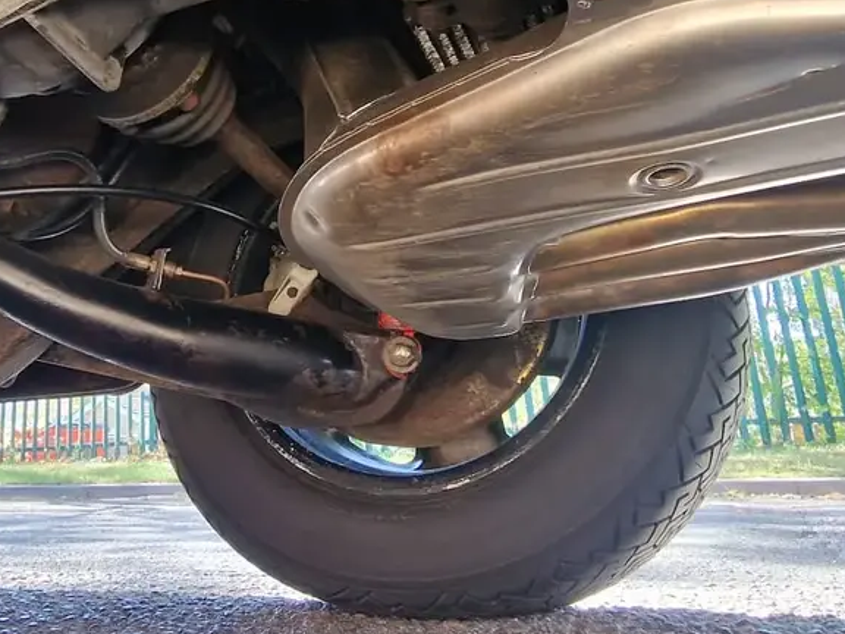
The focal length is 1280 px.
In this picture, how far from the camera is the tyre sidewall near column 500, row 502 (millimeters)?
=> Approximately 1291 millimeters.
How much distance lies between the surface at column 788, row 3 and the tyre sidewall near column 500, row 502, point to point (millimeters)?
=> They're about 711 millimeters apart.
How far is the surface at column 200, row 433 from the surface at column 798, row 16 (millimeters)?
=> ~900 millimeters
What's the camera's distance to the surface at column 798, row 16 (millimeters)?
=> The depth is 717 millimeters.
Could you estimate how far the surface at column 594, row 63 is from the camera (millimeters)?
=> Close to 747 millimeters.
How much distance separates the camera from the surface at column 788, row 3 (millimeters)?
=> That's 718 millimeters.
